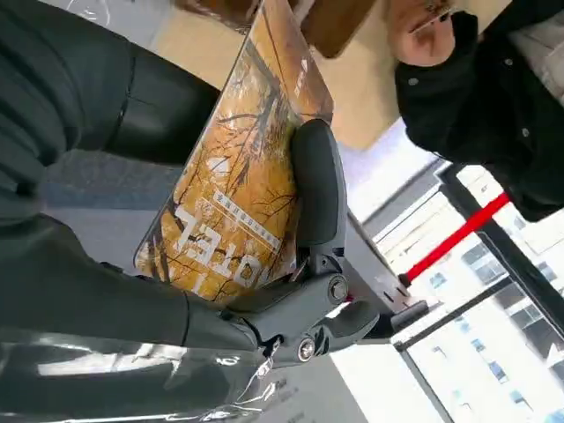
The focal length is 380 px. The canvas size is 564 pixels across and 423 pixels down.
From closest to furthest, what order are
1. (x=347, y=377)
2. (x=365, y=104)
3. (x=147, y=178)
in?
1. (x=365, y=104)
2. (x=147, y=178)
3. (x=347, y=377)

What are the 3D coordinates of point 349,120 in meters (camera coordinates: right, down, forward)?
(0.106, -0.143, 0.592)

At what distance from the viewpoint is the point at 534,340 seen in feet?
10.064

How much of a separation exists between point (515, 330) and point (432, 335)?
0.750 meters

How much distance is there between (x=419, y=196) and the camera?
11.439ft

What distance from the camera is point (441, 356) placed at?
3566mm

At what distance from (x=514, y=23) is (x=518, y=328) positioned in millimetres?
3283

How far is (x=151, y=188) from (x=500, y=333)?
10.419 ft

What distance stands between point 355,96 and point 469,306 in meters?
3.464

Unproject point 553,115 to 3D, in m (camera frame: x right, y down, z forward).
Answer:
(0.469, -0.167, 0.623)

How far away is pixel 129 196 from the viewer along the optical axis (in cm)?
169.5

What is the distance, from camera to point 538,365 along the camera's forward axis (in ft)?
9.971

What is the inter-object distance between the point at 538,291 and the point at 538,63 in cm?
301.1

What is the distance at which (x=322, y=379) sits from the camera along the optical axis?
10.352ft

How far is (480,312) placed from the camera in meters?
3.363

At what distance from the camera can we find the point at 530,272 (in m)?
3.010

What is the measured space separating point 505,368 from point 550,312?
67.7cm

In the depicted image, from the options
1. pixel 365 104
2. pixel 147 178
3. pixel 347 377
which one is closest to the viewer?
pixel 365 104

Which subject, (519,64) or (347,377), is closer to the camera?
(519,64)

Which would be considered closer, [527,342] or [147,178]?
[147,178]

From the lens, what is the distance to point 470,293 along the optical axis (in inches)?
135.92

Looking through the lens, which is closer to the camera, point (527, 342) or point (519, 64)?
point (519, 64)

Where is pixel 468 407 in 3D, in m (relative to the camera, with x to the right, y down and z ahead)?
(1.725, 1.817, 3.376)
